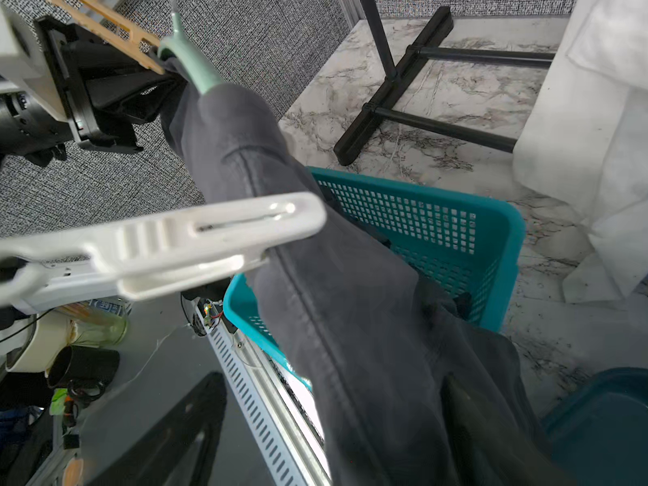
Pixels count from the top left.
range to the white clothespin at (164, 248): 0.068 m
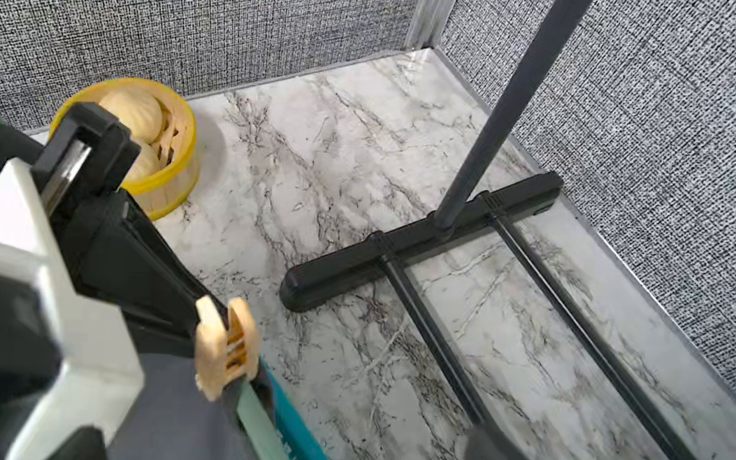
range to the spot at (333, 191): 0.605 m
